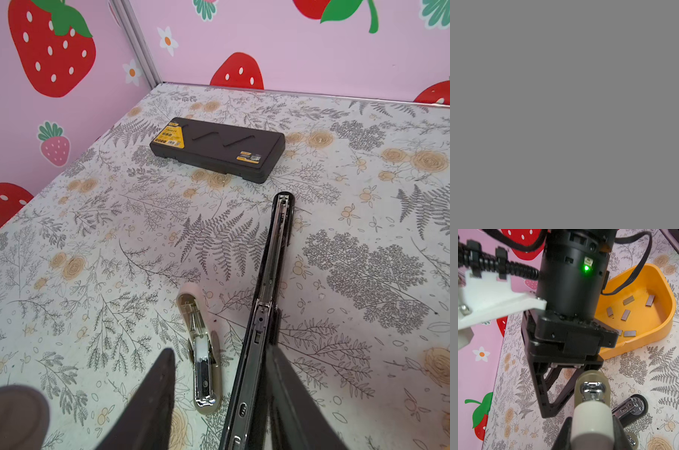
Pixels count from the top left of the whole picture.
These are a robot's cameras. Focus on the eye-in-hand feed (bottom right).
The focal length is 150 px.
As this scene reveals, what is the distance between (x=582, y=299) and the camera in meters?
0.119

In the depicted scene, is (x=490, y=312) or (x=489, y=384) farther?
(x=489, y=384)

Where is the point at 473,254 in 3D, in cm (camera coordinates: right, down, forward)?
(-6.2, -5.4, 11.3)

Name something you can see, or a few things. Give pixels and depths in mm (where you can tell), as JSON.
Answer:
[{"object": "yellow tray", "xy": [667, 319]}, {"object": "small white stapler", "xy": [591, 430], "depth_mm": 68}]

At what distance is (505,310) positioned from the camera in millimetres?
115

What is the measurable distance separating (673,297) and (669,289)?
0.019 meters

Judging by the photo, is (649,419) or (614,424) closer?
(614,424)

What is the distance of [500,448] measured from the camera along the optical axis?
47.0 cm

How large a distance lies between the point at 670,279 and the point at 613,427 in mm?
364

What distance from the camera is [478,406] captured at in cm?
59.7

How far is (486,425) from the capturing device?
23.24 inches

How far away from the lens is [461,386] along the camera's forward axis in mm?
585

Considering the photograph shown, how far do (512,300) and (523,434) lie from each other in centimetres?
41.5

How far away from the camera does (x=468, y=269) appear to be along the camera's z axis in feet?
0.394

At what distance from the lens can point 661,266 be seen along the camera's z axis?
0.340 meters

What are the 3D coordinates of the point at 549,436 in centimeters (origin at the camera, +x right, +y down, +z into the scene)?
(-4.2, 21.8, 37.3)

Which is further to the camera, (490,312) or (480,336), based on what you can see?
(480,336)

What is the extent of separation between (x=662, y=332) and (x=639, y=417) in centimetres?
14.8
